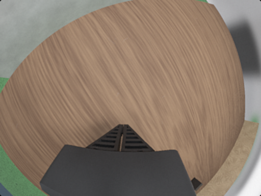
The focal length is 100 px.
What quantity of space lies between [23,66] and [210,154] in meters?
0.620

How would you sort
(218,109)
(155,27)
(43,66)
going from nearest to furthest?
(43,66) → (155,27) → (218,109)

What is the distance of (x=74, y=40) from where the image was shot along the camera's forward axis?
130mm

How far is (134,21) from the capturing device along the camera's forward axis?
154mm

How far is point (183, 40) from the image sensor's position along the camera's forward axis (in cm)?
18.7

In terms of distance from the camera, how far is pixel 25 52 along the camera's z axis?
20.8cm

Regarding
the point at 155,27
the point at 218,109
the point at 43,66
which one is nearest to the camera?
the point at 43,66

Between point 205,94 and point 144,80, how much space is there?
0.186 meters

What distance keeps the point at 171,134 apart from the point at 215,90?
200 millimetres

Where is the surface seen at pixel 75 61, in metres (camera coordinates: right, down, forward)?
(-0.087, -0.056, 0.135)

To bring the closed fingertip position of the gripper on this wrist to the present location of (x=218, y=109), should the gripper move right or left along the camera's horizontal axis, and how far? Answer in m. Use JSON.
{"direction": "right", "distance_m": 0.304}

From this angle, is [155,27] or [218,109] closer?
[155,27]

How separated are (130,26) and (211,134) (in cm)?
38.5

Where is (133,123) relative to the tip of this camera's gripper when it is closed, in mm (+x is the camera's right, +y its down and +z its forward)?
(14, 7, 41)

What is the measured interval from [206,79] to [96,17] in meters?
0.297

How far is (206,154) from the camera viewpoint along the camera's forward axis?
0.839ft

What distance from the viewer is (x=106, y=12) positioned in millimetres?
138

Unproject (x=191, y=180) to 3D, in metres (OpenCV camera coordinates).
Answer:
(0.241, 0.325, 0.251)

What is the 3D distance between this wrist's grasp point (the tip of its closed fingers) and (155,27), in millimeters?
193

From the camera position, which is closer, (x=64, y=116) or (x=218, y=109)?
(x=64, y=116)

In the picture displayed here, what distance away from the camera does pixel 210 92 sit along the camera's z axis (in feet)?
0.737

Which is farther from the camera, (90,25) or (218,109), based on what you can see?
(218,109)

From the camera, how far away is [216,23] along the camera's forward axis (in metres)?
0.247

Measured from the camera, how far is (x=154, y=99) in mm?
175

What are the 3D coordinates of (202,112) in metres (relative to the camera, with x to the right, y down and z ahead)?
(0.189, 0.040, 0.217)

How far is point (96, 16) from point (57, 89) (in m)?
0.144
